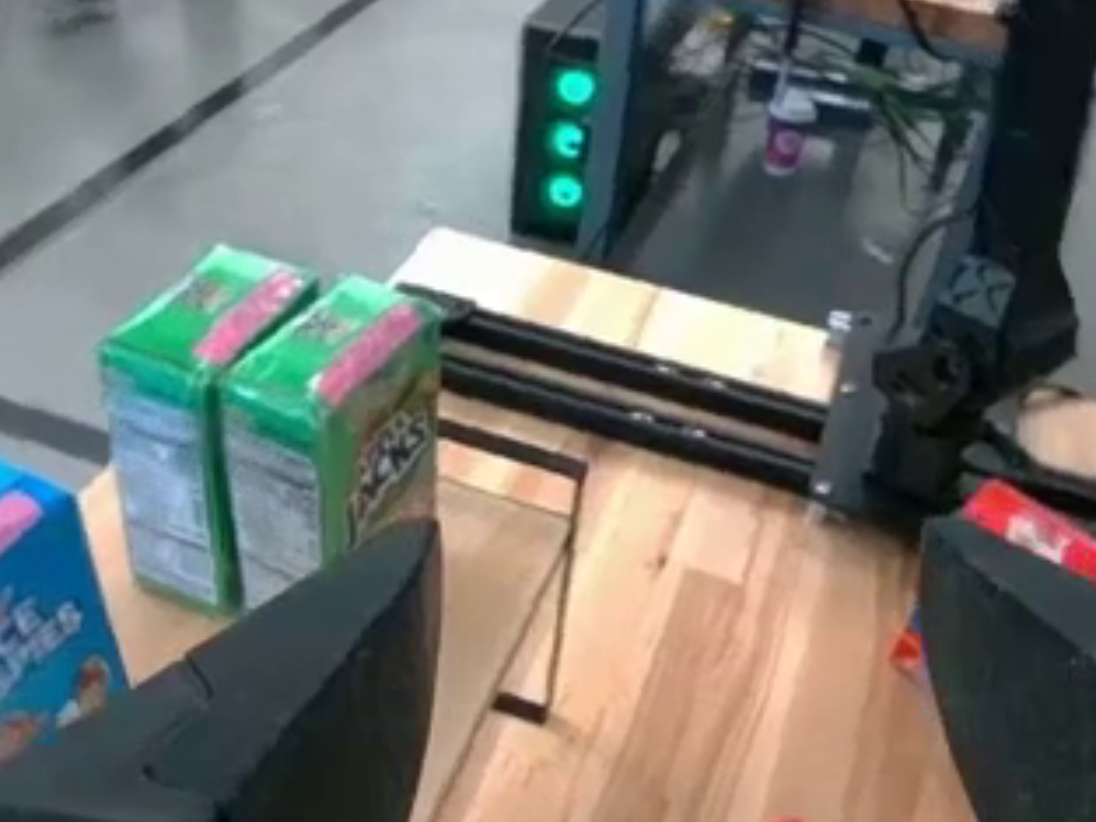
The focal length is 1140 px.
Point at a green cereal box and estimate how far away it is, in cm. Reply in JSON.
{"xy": [190, 334], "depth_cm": 37.2}
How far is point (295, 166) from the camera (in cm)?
270.5
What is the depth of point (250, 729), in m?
0.065
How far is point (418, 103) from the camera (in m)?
3.029
